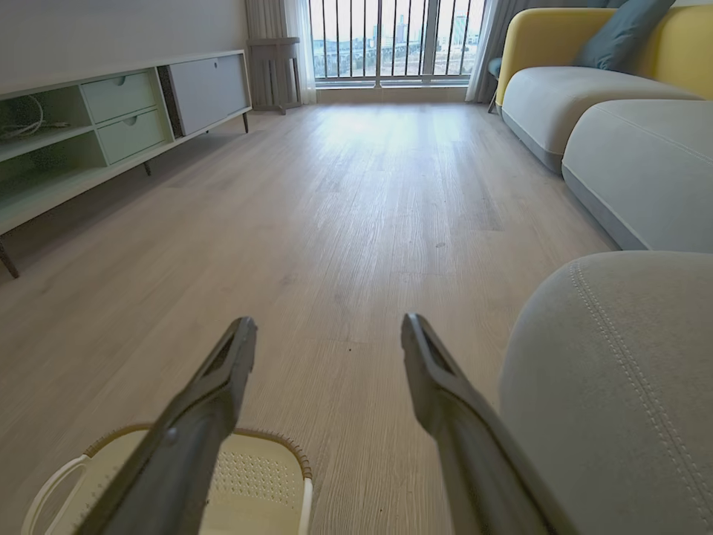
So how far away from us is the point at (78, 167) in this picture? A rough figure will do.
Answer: 140 cm
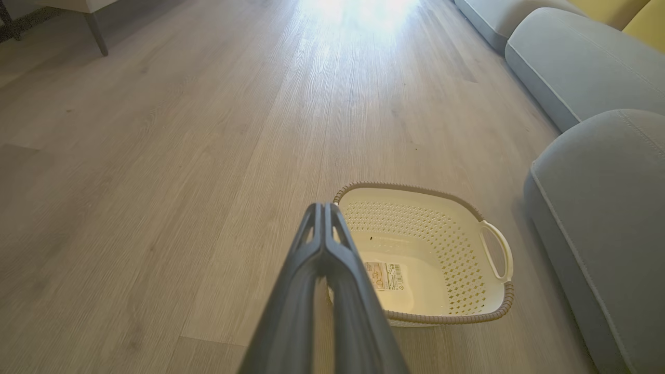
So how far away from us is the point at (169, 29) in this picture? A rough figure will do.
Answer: 106 cm
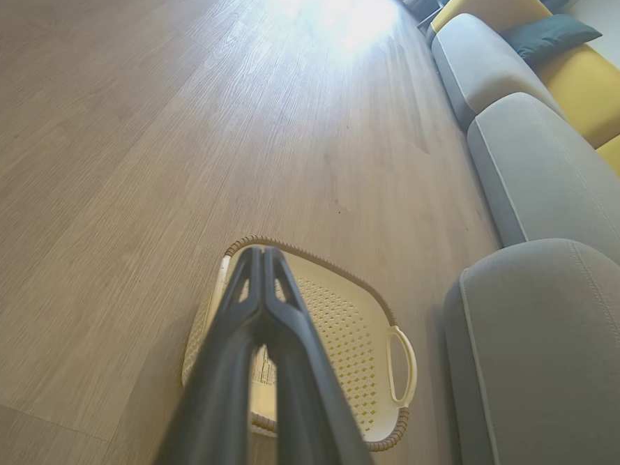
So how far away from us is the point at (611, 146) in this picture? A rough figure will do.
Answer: 180 cm
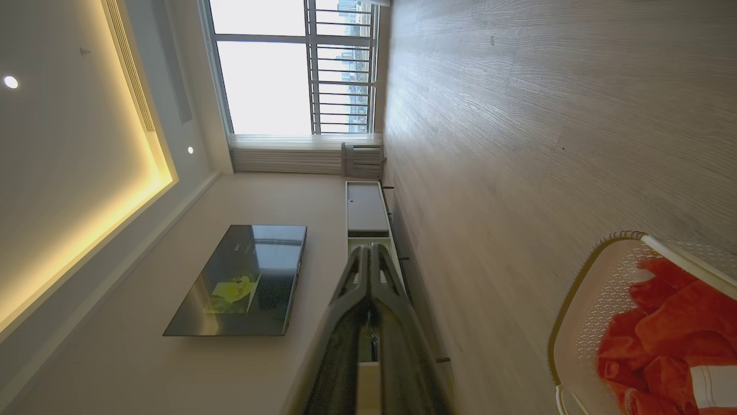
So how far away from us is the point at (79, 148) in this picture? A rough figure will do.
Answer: 233 cm
